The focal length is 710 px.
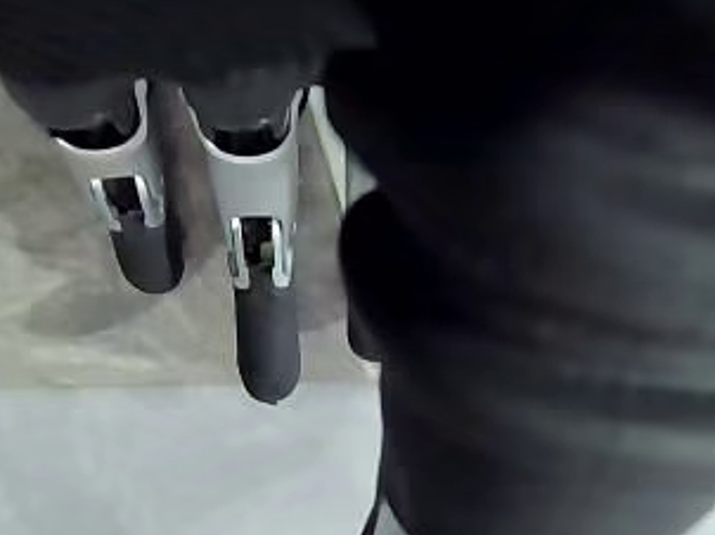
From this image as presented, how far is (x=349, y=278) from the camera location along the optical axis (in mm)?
69

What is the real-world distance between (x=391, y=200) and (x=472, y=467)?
0.077ft

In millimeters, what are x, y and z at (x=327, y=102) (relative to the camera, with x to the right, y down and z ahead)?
(-3, -15, 70)

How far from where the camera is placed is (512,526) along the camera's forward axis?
2.38 inches

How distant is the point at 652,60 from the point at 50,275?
12.7cm

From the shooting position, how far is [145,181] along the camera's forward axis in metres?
0.123

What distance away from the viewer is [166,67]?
0.290 ft

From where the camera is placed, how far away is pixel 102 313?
0.154m

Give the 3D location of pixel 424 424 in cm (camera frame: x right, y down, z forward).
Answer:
(0.6, 1.4, 6.1)

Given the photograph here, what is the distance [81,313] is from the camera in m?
0.155

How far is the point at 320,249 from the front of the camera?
12.9 cm

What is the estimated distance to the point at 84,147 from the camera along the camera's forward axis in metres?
0.113

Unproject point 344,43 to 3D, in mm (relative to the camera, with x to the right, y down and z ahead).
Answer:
(-1, -19, 67)

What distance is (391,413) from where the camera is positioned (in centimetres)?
6.6

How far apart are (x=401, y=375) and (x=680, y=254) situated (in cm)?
2.4

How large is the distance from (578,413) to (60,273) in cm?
11.8

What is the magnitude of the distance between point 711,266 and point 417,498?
0.031 m
